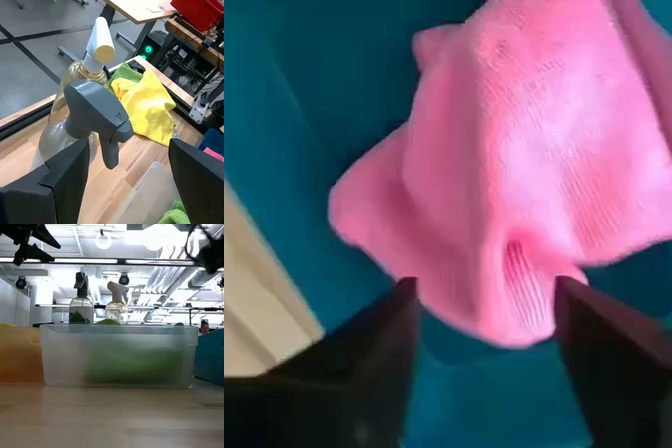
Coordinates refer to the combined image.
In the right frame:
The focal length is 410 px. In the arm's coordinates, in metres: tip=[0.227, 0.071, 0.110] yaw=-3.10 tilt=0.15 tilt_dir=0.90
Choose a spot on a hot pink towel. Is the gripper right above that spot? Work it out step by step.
Hot pink towel: pixel (531, 162)
Where the gripper would land: (491, 238)
Error right in the image ≈ 0.012 m
Error up in the image ≈ 0.024 m
Image right, in the arm's axes = (cos(yaw), sin(yaw)) = (cos(-3.10), sin(-3.10)) = (-0.999, -0.042)
Image up, in the arm's axes = (-sin(yaw), cos(yaw)) = (0.042, -0.999)
Move = error right × image right + error up × image up = 0.012 × (-0.999, -0.042) + 0.024 × (0.042, -0.999) = (-0.011, -0.024) m
New position = tip + move = (0.227, 0.071) + (-0.011, -0.024) = (0.216, 0.047) m
Length of the move = √((-0.011)² + (-0.024)²) = 0.026 m
Lined up (within 0.02 m)? 0.026 ≥ 0.02, so no
